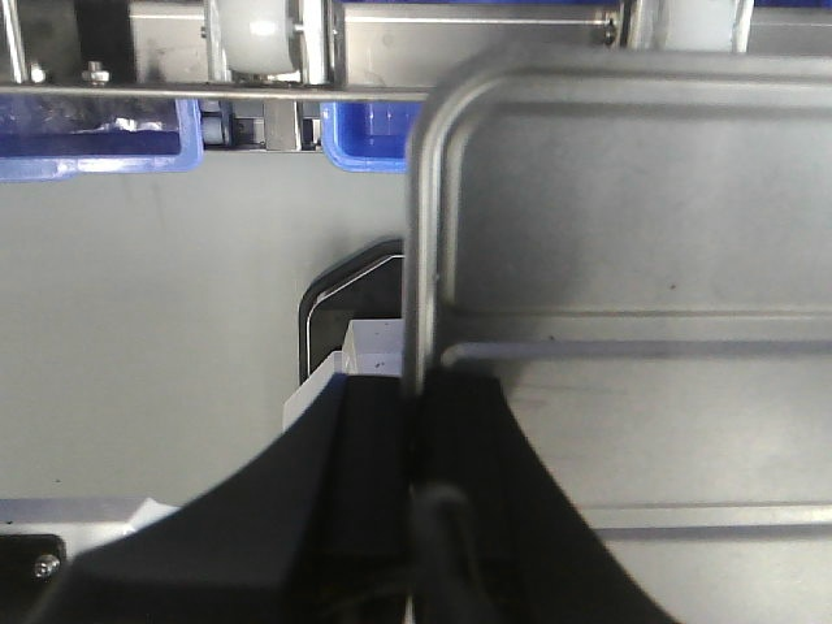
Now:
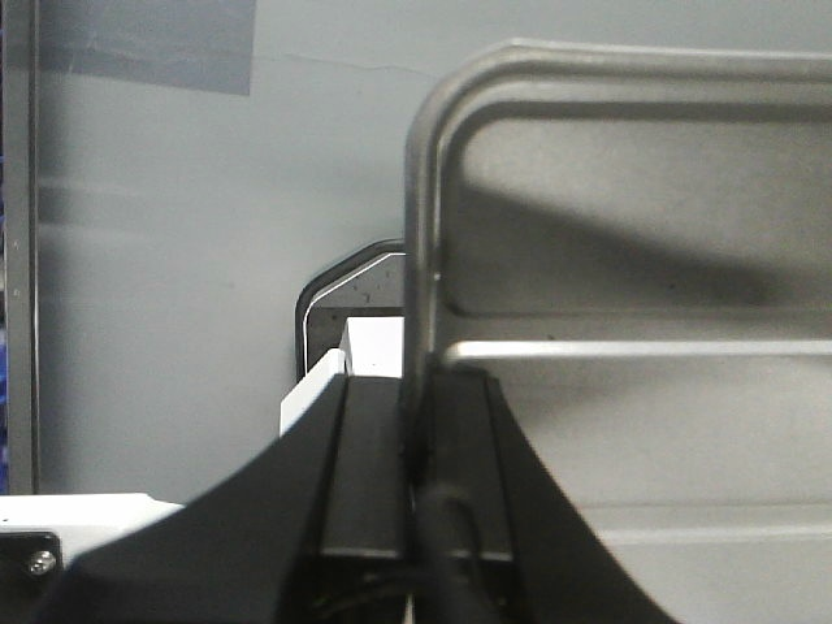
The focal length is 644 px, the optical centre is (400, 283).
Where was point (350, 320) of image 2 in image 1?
[353, 322]
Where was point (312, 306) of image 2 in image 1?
[316, 307]
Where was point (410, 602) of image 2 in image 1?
on the gripper
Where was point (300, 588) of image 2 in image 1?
on the gripper
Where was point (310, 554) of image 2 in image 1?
on the gripper
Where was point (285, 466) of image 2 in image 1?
on the gripper
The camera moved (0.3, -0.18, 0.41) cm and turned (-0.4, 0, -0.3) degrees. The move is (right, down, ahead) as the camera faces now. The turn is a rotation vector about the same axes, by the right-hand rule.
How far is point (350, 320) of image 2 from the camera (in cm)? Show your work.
Same point in image 1: (353, 322)
Lens distortion: small
Without the rotation = (353, 322) rotated by (0.4, 0, 0.3) degrees = (353, 317)
Disparity in x = 353 - 350 = 3 px, too small to triangulate
Depth by eye ~ 87.8 cm
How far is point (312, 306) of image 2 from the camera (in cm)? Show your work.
Same point in image 1: (316, 307)
Lens distortion: small
Without the rotation = (316, 307) rotated by (0.4, 0, 0.3) degrees = (316, 302)
Disparity in x = 316 - 312 = 4 px, too small to triangulate
Depth by eye ~ 96.8 cm
